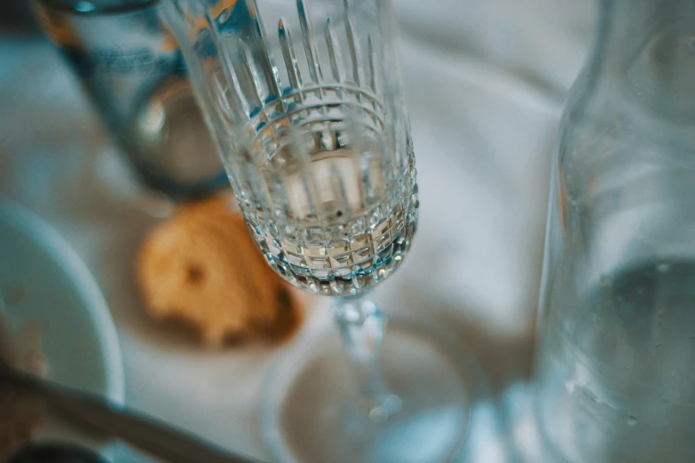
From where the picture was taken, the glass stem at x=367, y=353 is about 35.5 centimetres away.
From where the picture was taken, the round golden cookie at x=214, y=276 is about 36.6 centimetres away.
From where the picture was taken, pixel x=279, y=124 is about 29.8 centimetres away.
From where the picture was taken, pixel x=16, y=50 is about 44.7 centimetres away.
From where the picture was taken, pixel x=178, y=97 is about 41.5 centimetres away.
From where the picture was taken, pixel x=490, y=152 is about 38.6 centimetres away.
